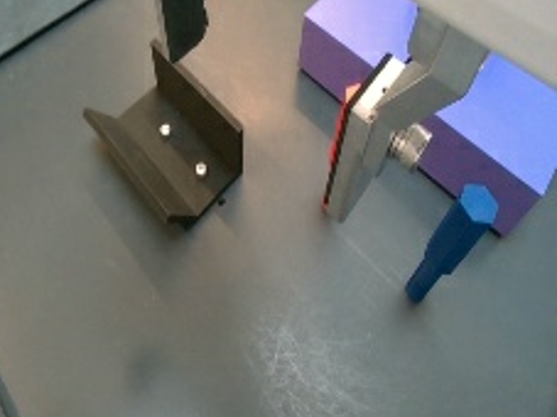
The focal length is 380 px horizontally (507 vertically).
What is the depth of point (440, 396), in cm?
27.6
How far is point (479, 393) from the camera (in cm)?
27.7
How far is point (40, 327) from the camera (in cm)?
29.6
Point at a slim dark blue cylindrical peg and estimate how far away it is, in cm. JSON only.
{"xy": [474, 209], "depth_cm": 22.6}
